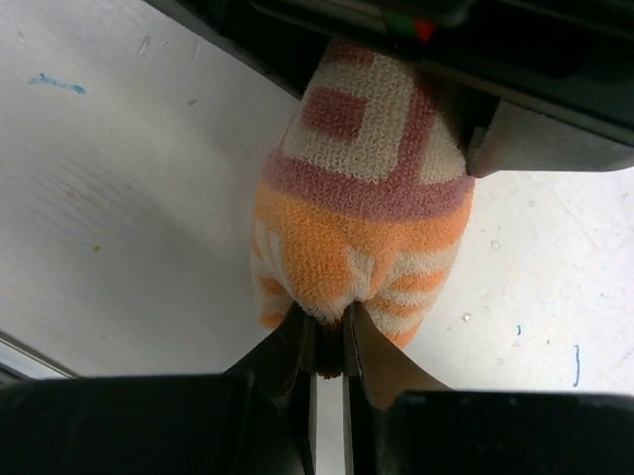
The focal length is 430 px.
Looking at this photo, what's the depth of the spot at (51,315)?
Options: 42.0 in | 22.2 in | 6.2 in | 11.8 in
6.2 in
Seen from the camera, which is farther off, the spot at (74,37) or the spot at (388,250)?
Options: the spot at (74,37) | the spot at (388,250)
the spot at (74,37)
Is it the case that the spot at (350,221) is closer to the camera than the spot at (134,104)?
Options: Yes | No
Yes
